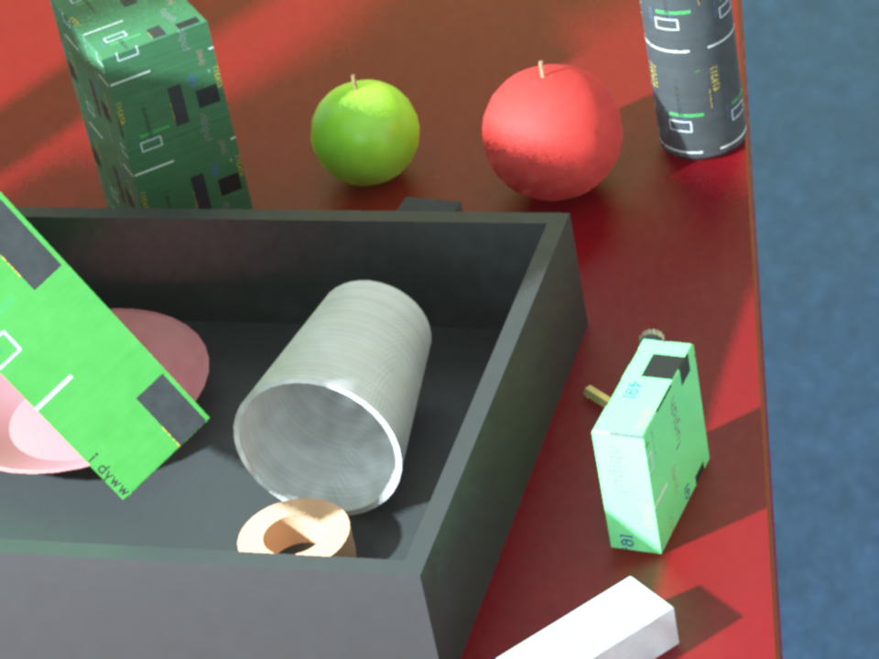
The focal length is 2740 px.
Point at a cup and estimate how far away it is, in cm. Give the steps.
Position in the image: (326, 425)
Edges: (306, 497), (356, 281)
Size in pixels = √((356 - 306)² + (497 - 281)²) = 222 px
Actual size ≈ 11.9 cm
Depth = focal length · actual size / size in pixels = 2740 · 11.9 / 222 = 146.9 cm
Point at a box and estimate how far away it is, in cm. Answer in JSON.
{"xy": [152, 103], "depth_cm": 158.8}
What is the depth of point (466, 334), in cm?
154.2
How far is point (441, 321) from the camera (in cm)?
154.9
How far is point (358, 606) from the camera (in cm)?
128.7
